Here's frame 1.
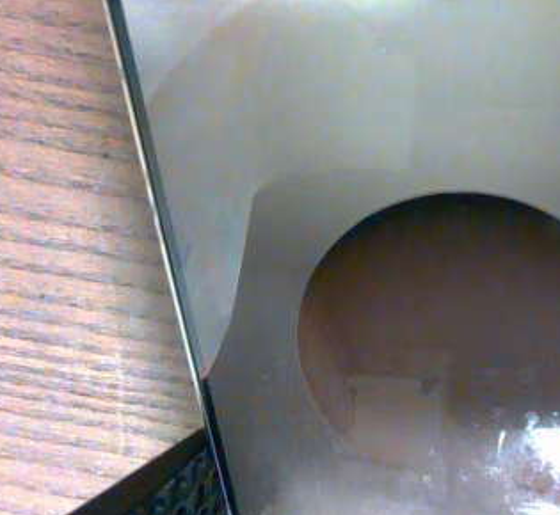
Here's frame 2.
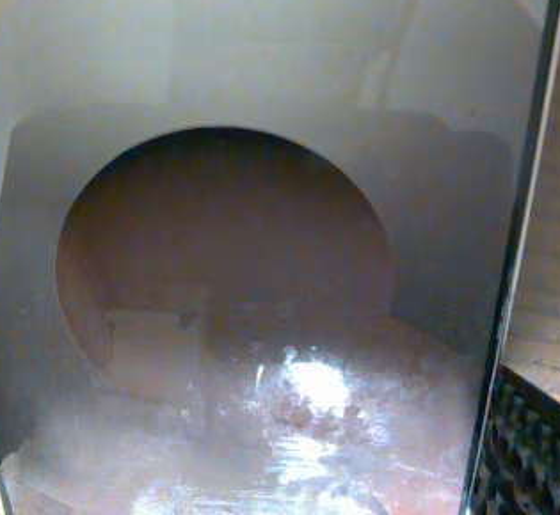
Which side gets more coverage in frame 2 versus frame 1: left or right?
Right
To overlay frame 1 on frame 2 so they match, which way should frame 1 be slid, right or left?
Left
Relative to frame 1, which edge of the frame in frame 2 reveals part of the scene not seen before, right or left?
Right
